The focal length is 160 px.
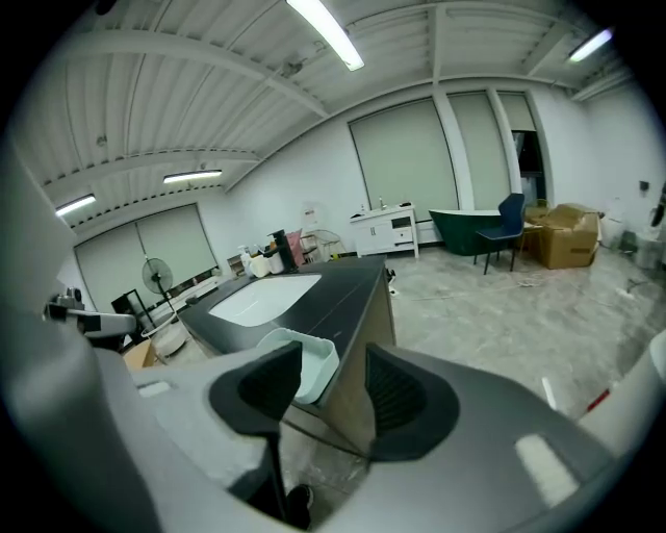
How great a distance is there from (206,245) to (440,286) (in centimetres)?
547.9

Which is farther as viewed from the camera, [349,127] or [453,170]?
[349,127]

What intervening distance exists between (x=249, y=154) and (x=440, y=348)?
15.000 feet

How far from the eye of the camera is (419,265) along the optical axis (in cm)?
204.0

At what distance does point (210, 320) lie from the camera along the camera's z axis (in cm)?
41.4

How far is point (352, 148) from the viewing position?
99.66 inches

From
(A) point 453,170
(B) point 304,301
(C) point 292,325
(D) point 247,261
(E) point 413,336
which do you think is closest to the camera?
(C) point 292,325

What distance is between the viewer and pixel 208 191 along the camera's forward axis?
3.664m

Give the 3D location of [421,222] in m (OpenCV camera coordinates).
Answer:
(1.507, -0.780, 2.505)

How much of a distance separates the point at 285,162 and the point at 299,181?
0.603 m

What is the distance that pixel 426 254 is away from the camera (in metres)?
2.323

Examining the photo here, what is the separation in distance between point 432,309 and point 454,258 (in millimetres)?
1192

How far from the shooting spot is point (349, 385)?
0.693 ft

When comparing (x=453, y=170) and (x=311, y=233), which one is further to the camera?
(x=311, y=233)

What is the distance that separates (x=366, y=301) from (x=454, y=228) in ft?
7.260

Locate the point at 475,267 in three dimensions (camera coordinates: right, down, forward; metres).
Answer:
(1.708, 0.004, 1.562)

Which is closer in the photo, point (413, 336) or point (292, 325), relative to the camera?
point (292, 325)

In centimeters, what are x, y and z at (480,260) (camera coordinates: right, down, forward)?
(190.1, -7.8, 164.2)

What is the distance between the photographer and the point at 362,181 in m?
2.713

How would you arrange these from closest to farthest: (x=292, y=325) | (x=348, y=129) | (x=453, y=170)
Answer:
(x=292, y=325)
(x=453, y=170)
(x=348, y=129)

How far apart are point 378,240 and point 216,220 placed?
462.6cm

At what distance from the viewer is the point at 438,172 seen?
7.210 feet

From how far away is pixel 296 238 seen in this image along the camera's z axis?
8.398ft
